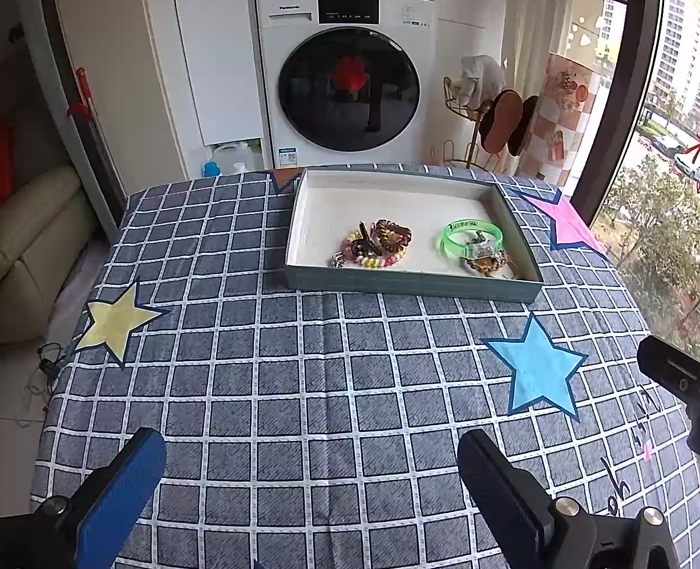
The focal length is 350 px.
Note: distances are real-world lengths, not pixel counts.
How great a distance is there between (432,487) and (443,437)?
0.046 m

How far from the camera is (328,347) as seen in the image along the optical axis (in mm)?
330

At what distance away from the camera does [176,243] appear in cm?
43.1

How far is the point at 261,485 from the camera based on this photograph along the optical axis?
239 mm

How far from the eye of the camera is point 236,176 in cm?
54.0

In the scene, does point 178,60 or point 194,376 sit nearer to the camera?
point 194,376

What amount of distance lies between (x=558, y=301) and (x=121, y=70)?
1.100 meters

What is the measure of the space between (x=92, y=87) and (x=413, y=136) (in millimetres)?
1129

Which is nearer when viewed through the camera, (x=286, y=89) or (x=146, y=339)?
(x=146, y=339)

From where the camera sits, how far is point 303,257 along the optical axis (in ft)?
1.351

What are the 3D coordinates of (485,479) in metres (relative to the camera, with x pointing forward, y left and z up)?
(0.080, -0.038, -0.051)

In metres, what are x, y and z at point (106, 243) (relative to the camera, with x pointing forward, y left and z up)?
(1.158, 0.959, 0.196)

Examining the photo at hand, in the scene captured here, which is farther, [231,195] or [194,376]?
[231,195]

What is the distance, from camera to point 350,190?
514 millimetres

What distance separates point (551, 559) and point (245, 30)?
1.331 metres

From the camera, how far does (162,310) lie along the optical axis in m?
0.354

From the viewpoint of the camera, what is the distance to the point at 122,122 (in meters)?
0.798
